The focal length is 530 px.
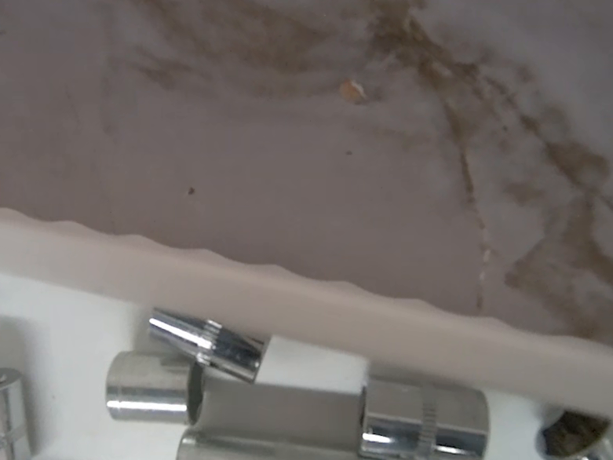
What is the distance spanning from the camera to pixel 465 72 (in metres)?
0.118

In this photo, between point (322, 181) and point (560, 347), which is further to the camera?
point (322, 181)

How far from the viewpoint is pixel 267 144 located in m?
0.122

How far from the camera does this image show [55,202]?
126mm

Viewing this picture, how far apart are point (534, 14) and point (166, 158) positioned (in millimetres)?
82

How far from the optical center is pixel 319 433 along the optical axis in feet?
0.407

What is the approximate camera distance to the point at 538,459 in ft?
0.401

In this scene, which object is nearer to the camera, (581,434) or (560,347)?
(560,347)

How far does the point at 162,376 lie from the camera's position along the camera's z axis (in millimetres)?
114

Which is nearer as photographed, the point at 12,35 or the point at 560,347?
the point at 560,347

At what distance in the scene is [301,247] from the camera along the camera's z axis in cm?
12.4

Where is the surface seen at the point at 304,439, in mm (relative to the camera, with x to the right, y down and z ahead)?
(-1, 48, 124)

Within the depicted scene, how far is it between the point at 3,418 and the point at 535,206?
133mm

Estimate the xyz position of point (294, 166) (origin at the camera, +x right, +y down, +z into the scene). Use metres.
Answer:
(-0.003, -0.013, 0.122)

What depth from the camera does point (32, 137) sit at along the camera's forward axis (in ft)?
0.410

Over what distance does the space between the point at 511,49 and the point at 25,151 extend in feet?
0.365

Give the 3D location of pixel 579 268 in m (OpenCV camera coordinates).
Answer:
(0.059, 0.009, 0.121)

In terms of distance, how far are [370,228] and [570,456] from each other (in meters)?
0.061

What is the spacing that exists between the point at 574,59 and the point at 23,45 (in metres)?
0.120

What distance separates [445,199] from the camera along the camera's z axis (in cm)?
12.1

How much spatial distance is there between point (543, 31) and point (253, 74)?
0.060m
